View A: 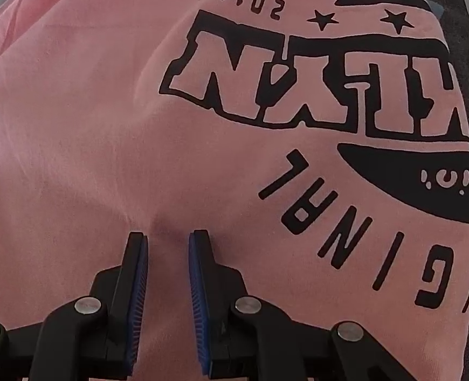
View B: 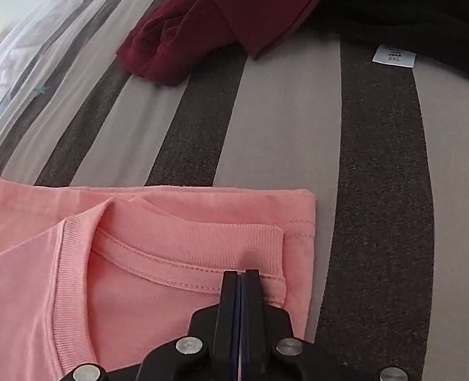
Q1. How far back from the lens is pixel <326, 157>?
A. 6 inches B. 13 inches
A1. A

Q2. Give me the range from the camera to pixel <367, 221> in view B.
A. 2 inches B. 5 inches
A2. B

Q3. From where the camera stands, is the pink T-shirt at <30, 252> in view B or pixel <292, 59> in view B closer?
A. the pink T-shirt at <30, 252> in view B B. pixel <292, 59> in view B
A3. A

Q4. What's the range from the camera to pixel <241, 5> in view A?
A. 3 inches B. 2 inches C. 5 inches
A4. C

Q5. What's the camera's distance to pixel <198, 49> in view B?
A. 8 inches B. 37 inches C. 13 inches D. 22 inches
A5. A

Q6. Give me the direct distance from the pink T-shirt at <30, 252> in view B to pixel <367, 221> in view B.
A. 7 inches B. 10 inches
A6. A

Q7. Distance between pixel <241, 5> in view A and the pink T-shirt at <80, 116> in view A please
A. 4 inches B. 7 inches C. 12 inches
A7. A

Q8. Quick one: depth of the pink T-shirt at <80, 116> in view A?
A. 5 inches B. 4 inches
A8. A

